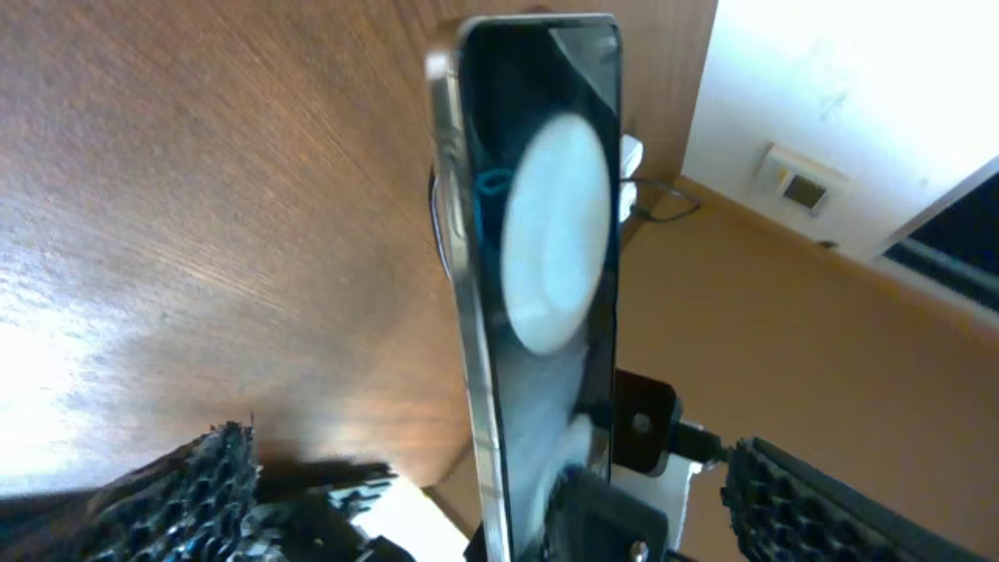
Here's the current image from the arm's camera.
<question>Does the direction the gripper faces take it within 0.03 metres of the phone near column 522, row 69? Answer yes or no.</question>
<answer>no</answer>
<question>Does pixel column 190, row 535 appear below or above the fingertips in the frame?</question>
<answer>below</answer>
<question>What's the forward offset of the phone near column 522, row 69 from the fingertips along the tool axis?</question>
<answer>0.029 metres</answer>
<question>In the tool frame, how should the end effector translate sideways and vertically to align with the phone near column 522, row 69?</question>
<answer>0.005 metres right, then 0.066 metres up</answer>
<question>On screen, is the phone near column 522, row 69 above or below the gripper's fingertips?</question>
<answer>above</answer>
